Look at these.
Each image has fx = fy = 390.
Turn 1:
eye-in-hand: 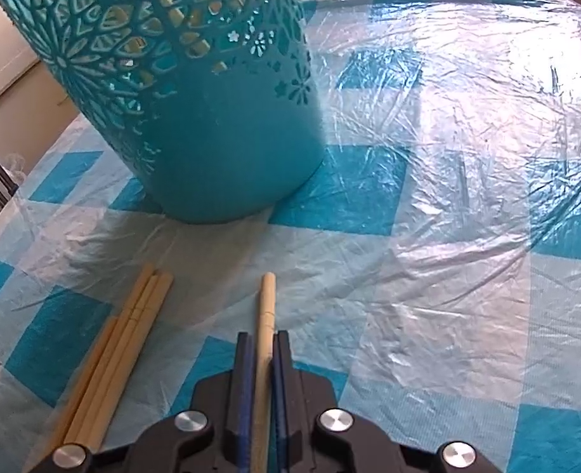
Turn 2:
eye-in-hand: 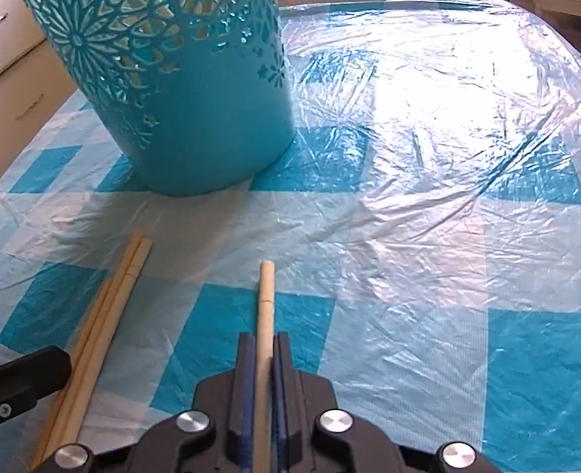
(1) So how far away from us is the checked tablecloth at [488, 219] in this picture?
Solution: About 149 mm
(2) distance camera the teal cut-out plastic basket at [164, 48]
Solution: About 136 mm
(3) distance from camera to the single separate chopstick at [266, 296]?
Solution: About 143 mm
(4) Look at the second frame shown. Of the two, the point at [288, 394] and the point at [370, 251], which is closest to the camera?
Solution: The point at [288, 394]
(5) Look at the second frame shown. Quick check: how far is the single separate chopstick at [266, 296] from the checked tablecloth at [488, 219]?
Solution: About 97 mm
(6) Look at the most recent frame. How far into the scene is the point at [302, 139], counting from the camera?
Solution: About 214 mm
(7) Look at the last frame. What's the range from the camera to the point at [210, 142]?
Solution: About 177 mm
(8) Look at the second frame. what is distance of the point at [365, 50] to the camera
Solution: About 276 mm
